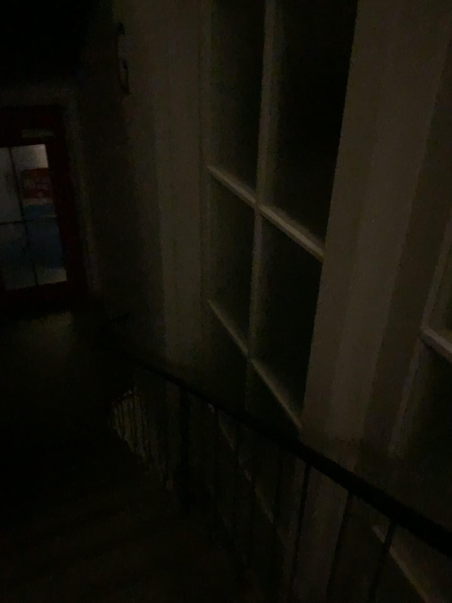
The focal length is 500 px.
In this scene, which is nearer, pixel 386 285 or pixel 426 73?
pixel 426 73

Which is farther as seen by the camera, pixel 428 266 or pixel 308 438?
pixel 308 438

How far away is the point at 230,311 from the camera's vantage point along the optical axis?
10.4ft

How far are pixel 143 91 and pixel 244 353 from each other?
149cm

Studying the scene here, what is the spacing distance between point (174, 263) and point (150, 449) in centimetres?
122

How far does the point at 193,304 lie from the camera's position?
3.29 meters

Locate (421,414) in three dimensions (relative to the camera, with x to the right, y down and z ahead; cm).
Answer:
(65, 40, 166)

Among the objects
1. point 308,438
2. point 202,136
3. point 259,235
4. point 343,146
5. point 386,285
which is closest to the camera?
point 343,146

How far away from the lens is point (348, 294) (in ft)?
4.81

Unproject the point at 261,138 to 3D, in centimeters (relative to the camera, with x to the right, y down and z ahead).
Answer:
(15, -65, 209)

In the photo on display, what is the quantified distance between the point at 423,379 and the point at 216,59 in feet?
6.22

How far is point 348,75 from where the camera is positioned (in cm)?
119

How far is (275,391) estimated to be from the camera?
7.83ft

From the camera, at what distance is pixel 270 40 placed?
73.1 inches

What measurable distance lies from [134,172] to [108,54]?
88cm

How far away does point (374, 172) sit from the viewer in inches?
49.1

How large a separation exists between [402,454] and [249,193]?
134cm

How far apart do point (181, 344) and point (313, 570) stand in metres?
1.75

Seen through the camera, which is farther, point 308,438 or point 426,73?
point 308,438

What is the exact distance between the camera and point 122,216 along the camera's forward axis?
4.24 meters

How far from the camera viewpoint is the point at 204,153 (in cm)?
279

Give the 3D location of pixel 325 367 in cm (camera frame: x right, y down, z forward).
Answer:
(31, 23, 158)

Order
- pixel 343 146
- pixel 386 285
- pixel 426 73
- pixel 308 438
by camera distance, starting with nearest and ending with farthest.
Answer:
pixel 426 73 → pixel 343 146 → pixel 386 285 → pixel 308 438
